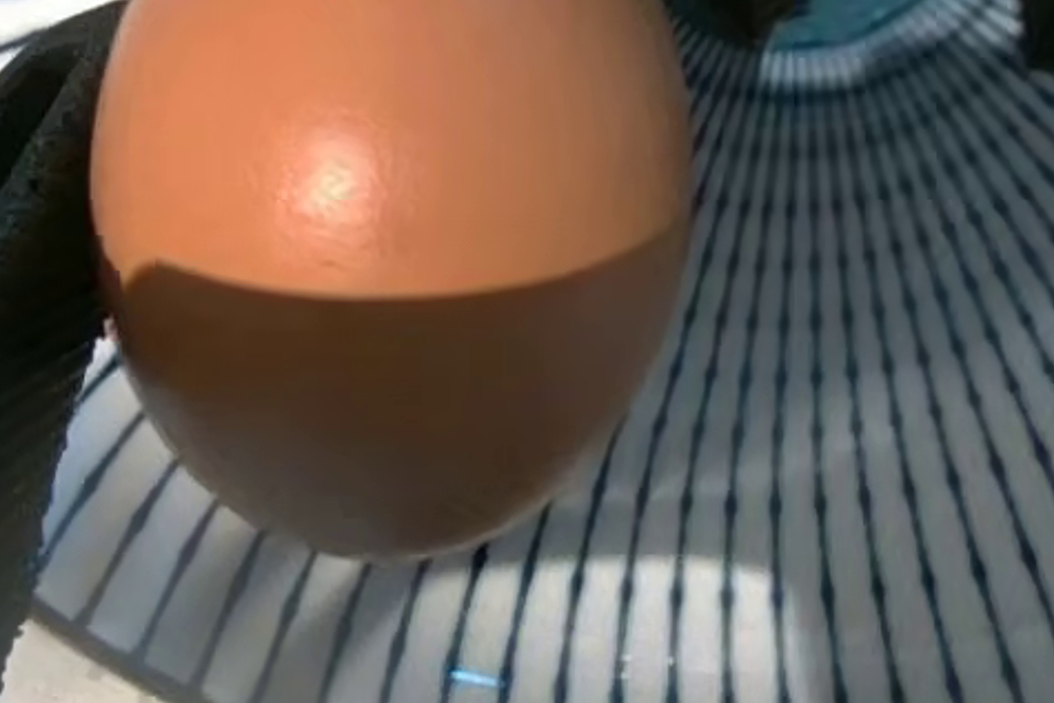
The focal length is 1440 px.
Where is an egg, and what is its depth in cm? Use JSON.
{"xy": [387, 171], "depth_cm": 8.6}
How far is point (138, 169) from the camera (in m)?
0.091
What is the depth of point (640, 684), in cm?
14.7
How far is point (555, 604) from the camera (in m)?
0.149
